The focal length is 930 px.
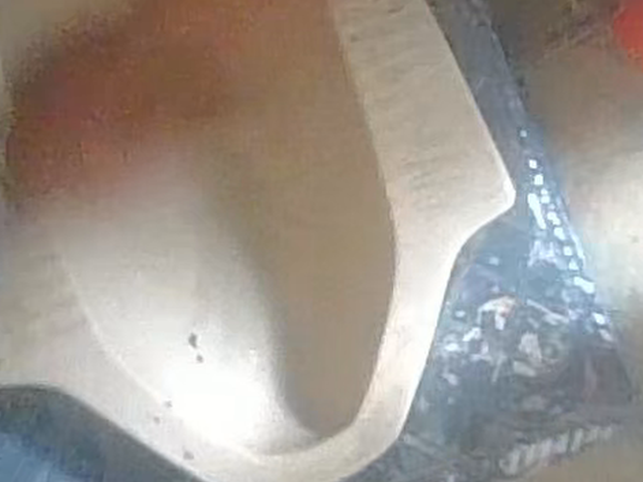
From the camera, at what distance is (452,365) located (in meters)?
0.704

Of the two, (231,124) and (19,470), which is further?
(231,124)

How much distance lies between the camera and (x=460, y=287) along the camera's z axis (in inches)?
28.05

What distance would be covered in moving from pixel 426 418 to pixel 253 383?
129mm

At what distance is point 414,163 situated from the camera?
2.191 ft

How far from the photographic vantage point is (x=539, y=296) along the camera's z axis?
71.7 centimetres

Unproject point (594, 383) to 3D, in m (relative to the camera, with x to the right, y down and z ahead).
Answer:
(0.199, 0.103, 0.715)

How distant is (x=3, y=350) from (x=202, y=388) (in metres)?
0.145

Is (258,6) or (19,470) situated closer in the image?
(19,470)

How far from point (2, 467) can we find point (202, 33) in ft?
1.200

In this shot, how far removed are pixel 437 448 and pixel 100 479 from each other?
0.244 metres

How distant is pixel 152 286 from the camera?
0.706 m

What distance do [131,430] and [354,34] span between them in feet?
1.068

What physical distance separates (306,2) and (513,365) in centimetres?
33.2

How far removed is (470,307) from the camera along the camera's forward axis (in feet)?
2.332

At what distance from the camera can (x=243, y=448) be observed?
0.635 meters

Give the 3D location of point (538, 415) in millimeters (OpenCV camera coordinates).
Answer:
(157, 127, 707)

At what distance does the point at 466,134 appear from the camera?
680 millimetres

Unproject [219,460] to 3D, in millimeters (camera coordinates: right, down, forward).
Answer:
(-69, 146, 627)

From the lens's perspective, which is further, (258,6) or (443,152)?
(258,6)

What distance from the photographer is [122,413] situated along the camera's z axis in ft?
2.072
